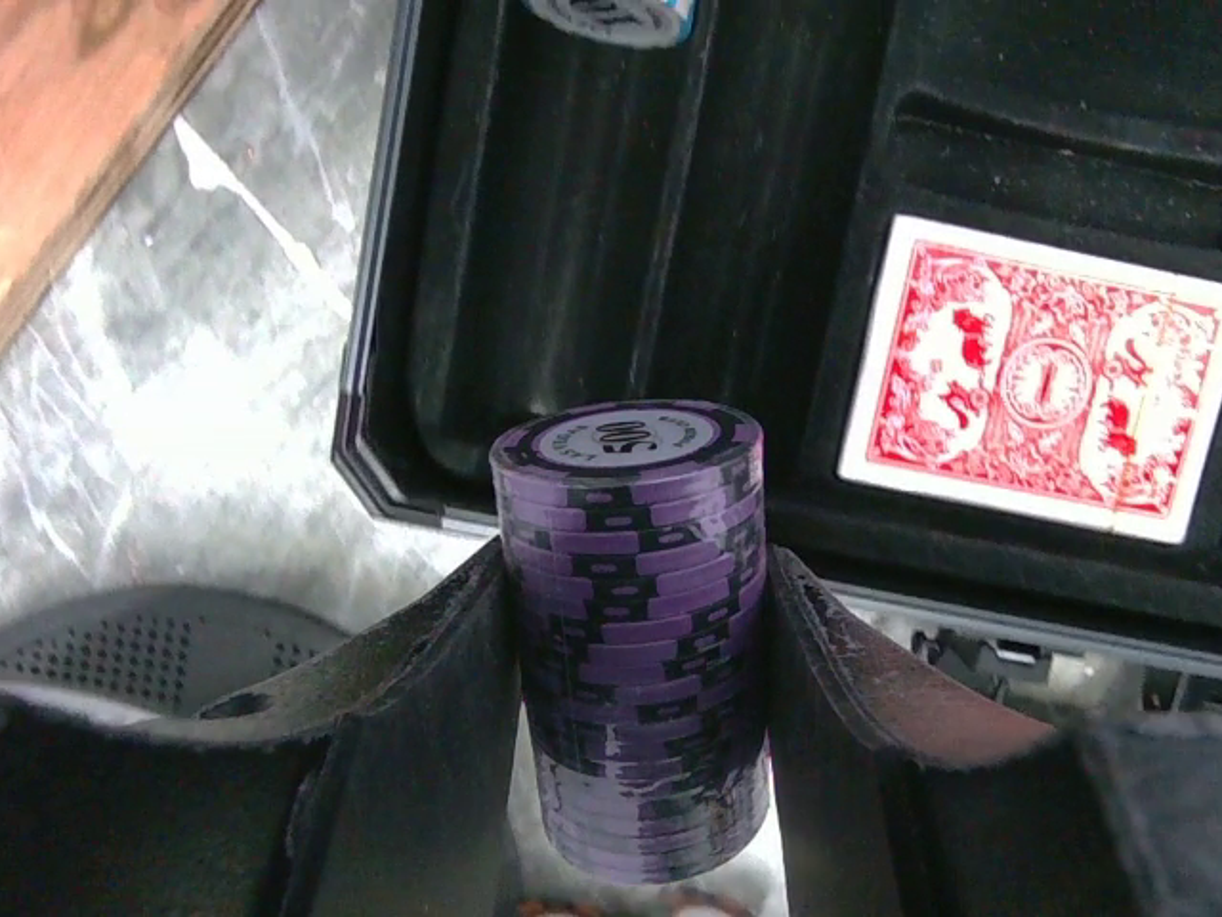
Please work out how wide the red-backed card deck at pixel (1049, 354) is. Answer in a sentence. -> Measured across, the red-backed card deck at pixel (1049, 354) comes to 9.0 centimeters.
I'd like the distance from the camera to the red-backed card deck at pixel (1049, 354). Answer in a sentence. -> The red-backed card deck at pixel (1049, 354) appears at a camera distance of 20.0 centimeters.
